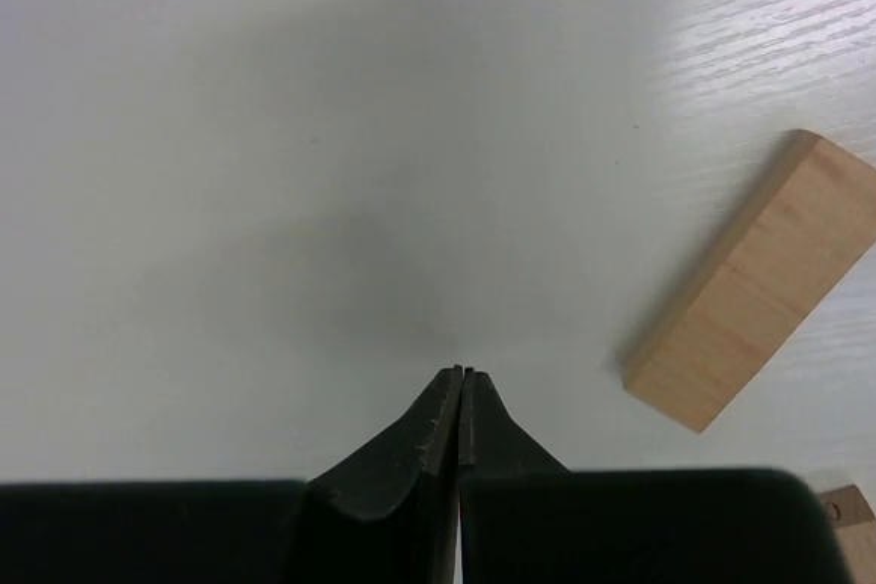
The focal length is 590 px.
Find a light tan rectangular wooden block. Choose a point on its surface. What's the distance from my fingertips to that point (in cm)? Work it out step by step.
Where the fingertips would meet: pixel (461, 383), depth ≈ 14.9 cm
Light tan rectangular wooden block: pixel (822, 204), depth ≈ 12.8 cm
Ahead = object depth − fingertip depth = 12.8 − 14.9 = -2.1 cm
Right of the fingertips ≈ 8.0 cm
Down from the fingertips ≈ -4.2 cm
Total distance = √(ahead² + right² + down²) = √((-2.1)² + 8.0² + (-4.2)²) = 9.3 cm
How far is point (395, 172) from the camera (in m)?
0.159
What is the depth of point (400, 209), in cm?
16.3
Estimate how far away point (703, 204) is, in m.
0.146
